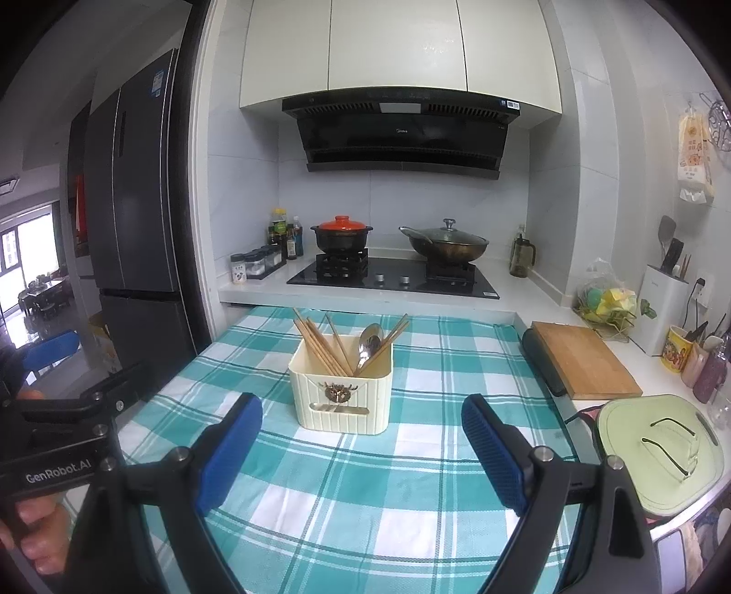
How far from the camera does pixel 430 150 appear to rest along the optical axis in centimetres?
99.0

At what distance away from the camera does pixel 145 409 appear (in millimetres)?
440

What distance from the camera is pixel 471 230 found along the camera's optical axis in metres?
1.22

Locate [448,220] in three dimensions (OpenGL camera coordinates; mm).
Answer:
(336, 364, -987)

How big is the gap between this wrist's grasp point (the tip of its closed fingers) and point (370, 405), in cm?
30.0

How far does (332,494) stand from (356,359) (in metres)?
0.24

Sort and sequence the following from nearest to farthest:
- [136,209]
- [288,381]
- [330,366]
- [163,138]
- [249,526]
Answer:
1. [249,526]
2. [330,366]
3. [288,381]
4. [163,138]
5. [136,209]

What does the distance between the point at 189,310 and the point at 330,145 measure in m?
0.88

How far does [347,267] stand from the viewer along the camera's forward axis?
1.07 m

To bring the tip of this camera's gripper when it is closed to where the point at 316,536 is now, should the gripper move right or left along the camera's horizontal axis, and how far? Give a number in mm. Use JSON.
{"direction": "left", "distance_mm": 57}

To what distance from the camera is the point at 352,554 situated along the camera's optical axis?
250mm

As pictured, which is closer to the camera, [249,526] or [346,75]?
[249,526]

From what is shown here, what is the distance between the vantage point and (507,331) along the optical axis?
758 mm

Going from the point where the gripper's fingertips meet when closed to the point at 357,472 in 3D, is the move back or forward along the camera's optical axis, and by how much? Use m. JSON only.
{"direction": "forward", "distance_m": 0.244}

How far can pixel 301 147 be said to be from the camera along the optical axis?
1.19 meters

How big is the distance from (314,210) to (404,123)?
0.62 m

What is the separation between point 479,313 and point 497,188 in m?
0.73

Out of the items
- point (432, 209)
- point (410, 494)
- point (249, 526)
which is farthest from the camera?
point (432, 209)

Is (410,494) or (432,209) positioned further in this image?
(432,209)

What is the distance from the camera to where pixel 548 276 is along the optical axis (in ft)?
3.01

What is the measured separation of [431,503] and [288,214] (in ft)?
4.52

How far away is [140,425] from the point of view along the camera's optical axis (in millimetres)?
398

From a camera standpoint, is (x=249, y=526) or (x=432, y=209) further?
(x=432, y=209)

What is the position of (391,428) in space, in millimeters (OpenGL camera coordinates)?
(53, -194, -455)

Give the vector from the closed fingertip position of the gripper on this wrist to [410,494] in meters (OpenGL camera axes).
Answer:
(0.070, -0.215, -0.205)

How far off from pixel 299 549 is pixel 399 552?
0.405ft

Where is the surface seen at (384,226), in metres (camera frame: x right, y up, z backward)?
(0.115, 0.430, -1.300)
